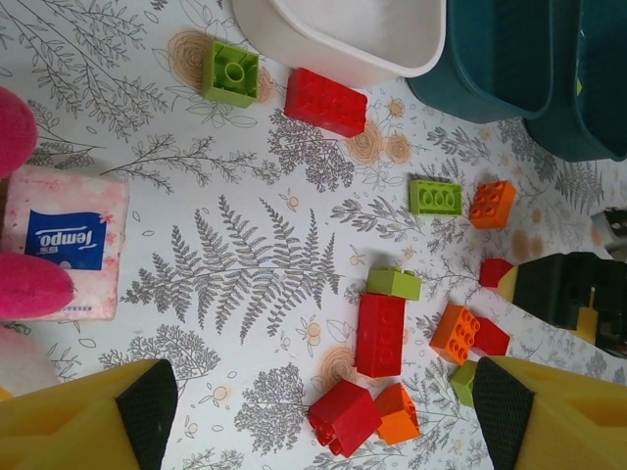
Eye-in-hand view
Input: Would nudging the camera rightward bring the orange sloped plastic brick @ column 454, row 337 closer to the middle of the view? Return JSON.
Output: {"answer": "yes"}
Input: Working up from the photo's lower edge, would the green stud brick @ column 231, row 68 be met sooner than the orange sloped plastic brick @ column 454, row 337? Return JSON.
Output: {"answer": "no"}
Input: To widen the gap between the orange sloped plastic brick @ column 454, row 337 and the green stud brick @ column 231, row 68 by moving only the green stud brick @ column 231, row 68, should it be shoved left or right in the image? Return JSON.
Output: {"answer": "left"}
